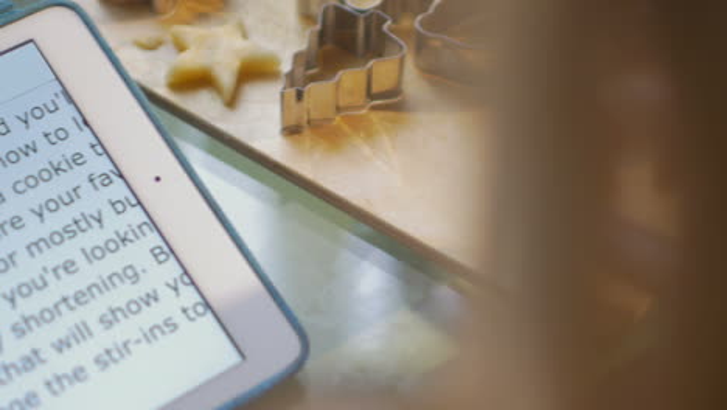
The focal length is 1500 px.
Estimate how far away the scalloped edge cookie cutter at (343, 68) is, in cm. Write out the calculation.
Opposite edges: (331, 2), (331, 120)
Actual size parallel to the image plane ≈ 5.4 cm
Size in the image = 120 - 2 = 118 px
Distance from the camera = focal length · actual size / size in the image = 1500 · 5.4 / 118 = 68.6 cm
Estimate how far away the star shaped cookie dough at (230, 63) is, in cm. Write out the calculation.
Opposite edges: (169, 68), (280, 68)
Actual size parallel to the image plane ≈ 5.1 cm
Size in the image = 280 - 169 = 111 px
Distance from the camera = focal length · actual size / size in the image = 1500 · 5.1 / 111 = 68.9 cm
